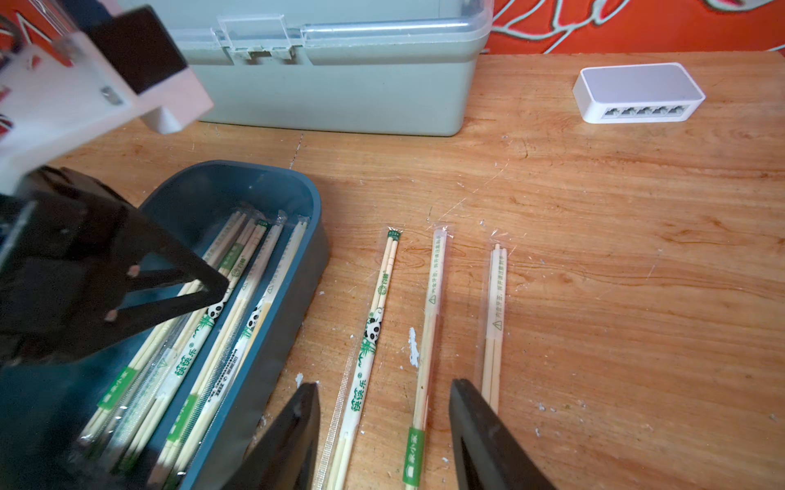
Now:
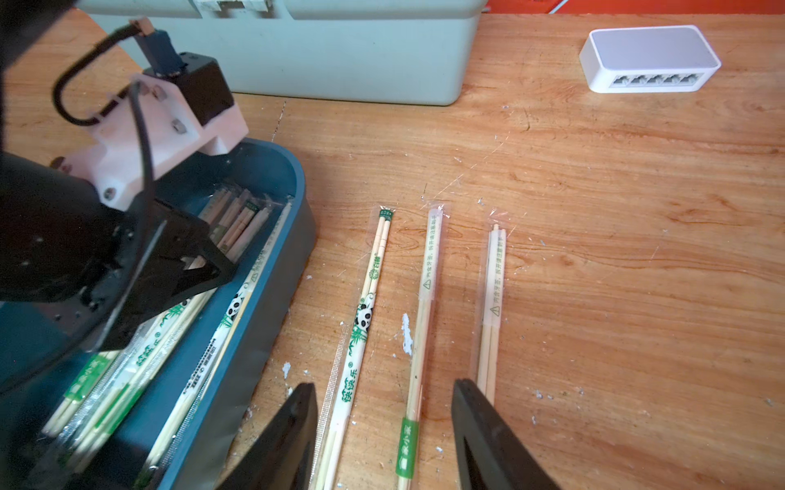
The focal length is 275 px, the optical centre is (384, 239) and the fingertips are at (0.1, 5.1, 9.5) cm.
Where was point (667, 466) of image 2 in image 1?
[672, 481]
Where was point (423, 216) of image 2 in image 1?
[429, 236]
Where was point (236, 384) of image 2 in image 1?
[253, 392]
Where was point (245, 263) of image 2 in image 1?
[265, 277]
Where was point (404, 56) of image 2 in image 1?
[410, 94]
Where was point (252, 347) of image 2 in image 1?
[269, 356]
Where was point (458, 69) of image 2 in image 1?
[459, 104]
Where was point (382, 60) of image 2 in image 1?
[391, 98]
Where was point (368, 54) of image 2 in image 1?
[378, 93]
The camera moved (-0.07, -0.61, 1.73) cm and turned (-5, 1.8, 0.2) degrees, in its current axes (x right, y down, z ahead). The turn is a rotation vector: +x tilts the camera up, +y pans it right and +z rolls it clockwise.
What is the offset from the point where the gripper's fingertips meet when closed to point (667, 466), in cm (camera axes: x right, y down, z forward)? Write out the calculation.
Match in image 1: (672, 481)
Lens distortion: small
Without the rotation = (672, 481) rotated by (5, -1.8, -0.2) degrees = (637, 434)
Disparity in y = 434 - 466 = -32 px
Pixels from centre = 434 - 239 = 195 px
Depth = (focal length * move down - pixels from centre * move ahead) / disparity = (275 * (-0.61) - 195 * 1.73) / (-32) = (-167.75 - 337.35) / (-32) = -505.1 / (-32) = 15.8 cm
Right of the camera: about 16.3 cm
Down from the camera: about 12.3 cm
Offset = (right, down, depth) - fingertips = (16.3, 12.3, 15.8) - (0.1, 5.1, 9.5) = (16.2, 7.2, 6.3) cm
Between the fingers? no
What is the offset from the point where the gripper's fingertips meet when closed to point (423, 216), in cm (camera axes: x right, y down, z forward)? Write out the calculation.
Match in image 1: (429, 236)
Lens distortion: small
Without the rotation = (429, 236) rotated by (5, -1.8, -0.2) degrees = (420, 212)
Disparity in y = 212 - 216 = -4 px, too small to triangulate
Depth: about 24.8 cm
Right of the camera: about 3.5 cm
Down from the camera: about -1.9 cm
Offset = (right, down, depth) - fingertips = (3.5, -1.9, 24.8) - (0.1, 5.1, 9.5) = (3.4, -7.0, 15.3) cm
Between the fingers? no
